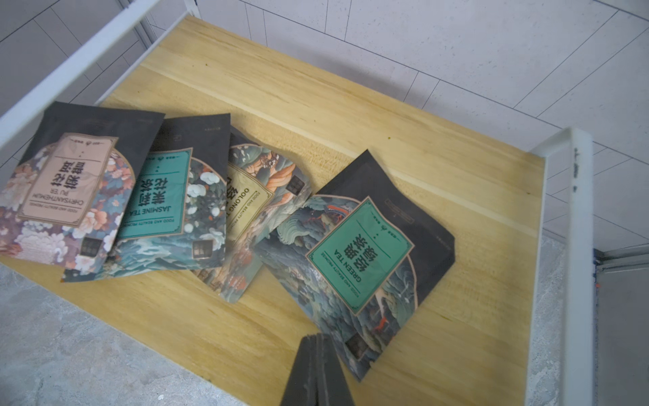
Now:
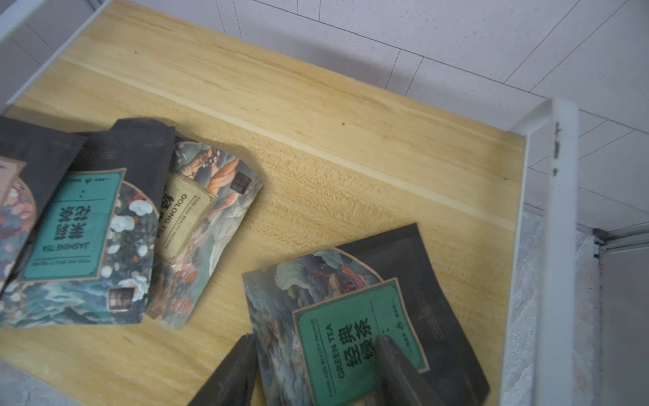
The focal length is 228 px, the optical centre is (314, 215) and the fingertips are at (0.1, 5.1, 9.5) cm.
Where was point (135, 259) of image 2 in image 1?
[210, 218]
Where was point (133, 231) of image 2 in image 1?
[205, 196]
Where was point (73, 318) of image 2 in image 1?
[165, 265]
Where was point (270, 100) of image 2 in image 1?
[325, 114]
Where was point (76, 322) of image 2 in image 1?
[168, 269]
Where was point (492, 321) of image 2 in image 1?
[519, 313]
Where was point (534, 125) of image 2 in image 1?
[552, 149]
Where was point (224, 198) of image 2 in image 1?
[280, 197]
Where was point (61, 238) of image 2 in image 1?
[145, 204]
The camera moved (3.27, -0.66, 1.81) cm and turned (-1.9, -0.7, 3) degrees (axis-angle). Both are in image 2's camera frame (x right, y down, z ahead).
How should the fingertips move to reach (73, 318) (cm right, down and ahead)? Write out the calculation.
Same point in image 1: (165, 265)
Lens distortion: small
Corrected for the turn = (165, 265) rotated by (1.9, 0.7, -3) degrees = (173, 264)
Shift in x = 173 - 73 = 100 px
Pixels from centre = 173 - 314 = -141 px
Depth = (focal length * move right - pixels from centre * move ahead) / shift = (228 * 3.27 - (-141) * 1.81) / 100 = (745.56 - (-255.21)) / 100 = 1000.77 / 100 = 10.0 cm
Right of the camera ≈ -10.7 cm
Down from the camera ≈ 4.2 cm
Offset = (right, down, depth) - fingertips = (-10.7, 4.2, 10.0) - (0.1, 5.1, 9.5) = (-10.8, -0.9, 0.5) cm
Between the fingers? no
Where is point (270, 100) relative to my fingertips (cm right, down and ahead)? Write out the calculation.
Same point in image 1: (325, 114)
Lens distortion: small
Corrected for the turn = (325, 114) rotated by (1.9, 0.7, -3) degrees = (322, 104)
Shift in x = 322 - 270 = 52 px
Pixels from centre = 322 - 314 = 8 px
Depth = (focal length * move right - pixels from centre * move ahead) / shift = (228 * 3.27 - 8 * 1.81) / 52 = (745.56 - 14.48) / 52 = 731.08 / 52 = 14.1 cm
Right of the camera ≈ -2.7 cm
Down from the camera ≈ -6.6 cm
Offset = (right, down, depth) - fingertips = (-2.7, -6.6, 14.1) - (0.1, 5.1, 9.5) = (-2.8, -11.7, 4.6) cm
Between the fingers? no
